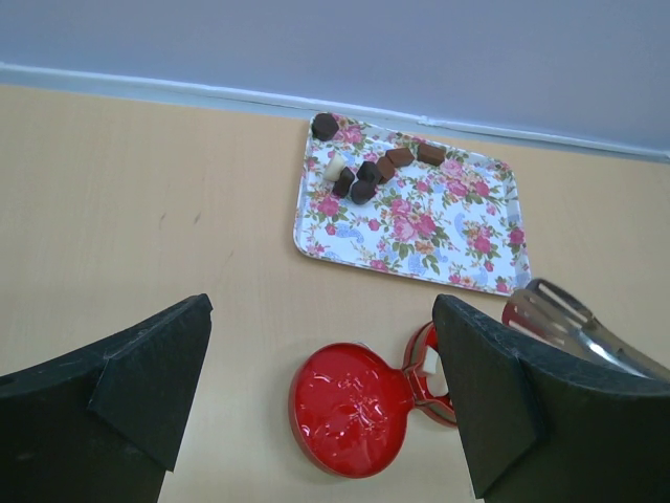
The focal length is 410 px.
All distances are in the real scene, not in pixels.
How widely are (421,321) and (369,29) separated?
0.339 metres

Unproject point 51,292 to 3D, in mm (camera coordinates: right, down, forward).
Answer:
(-250, 31, 354)

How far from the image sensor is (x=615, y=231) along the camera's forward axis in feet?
1.975

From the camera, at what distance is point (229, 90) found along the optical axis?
517 mm

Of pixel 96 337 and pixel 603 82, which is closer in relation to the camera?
pixel 96 337

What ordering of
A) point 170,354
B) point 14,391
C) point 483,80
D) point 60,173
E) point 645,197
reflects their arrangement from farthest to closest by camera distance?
1. point 645,197
2. point 483,80
3. point 60,173
4. point 170,354
5. point 14,391

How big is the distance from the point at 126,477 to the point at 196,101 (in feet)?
1.638

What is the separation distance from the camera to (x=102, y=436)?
0.081 metres

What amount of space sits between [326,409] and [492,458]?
265mm

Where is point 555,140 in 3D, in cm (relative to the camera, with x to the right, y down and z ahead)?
(35.8, -19.2, 66.9)

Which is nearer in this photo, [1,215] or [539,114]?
[1,215]

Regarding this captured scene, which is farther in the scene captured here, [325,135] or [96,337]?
[325,135]

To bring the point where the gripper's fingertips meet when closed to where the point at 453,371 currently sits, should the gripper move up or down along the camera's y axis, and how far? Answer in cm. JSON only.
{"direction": "down", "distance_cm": 2.0}

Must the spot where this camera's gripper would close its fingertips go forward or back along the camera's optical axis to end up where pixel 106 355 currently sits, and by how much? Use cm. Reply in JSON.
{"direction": "back", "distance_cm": 6.1}

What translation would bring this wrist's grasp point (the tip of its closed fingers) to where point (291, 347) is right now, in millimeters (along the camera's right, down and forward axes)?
(-39, 70, 243)

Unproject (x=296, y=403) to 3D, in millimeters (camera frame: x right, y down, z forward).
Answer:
(-34, 119, 334)

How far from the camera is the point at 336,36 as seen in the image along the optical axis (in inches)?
18.72

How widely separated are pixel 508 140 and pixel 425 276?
0.316 meters

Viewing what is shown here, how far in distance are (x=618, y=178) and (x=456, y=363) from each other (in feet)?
2.298

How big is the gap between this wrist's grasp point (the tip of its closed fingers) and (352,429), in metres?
0.239

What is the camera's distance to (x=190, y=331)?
0.129 m

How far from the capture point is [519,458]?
8.5cm

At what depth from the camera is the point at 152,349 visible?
102 millimetres

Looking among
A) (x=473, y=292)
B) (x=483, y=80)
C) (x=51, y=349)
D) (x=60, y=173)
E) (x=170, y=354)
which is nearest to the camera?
(x=170, y=354)

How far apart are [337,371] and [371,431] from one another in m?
0.058

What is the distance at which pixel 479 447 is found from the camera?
0.108 meters

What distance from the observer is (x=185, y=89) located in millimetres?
503
